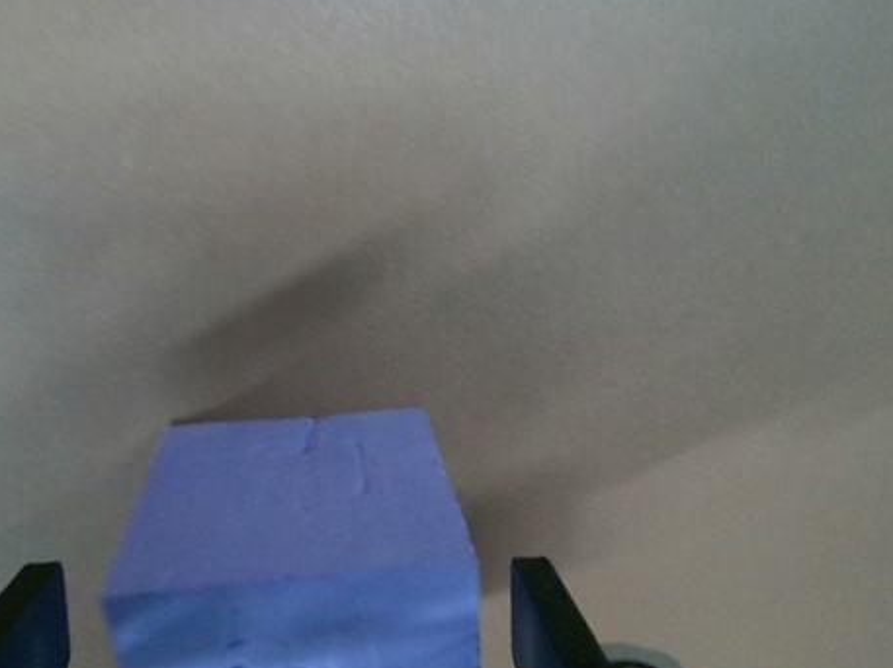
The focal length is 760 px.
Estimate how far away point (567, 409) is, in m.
0.178
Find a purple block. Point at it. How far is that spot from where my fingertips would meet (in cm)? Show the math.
Where the fingertips would meet: pixel (291, 569), depth: about 16.4 cm
Purple block: pixel (290, 602), depth: about 11.6 cm
Forward = object depth - fingertip depth = 11.6 - 16.4 = -4.8 cm
Right of the fingertips: about 0.3 cm
Down from the fingertips: about -1.2 cm
Total distance = sqrt(forward^2 + right^2 + down^2) = sqrt((-4.8)^2 + 0.3^2 + (-1.2)^2) = 5.0 cm
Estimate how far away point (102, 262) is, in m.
0.166
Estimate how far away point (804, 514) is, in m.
0.187
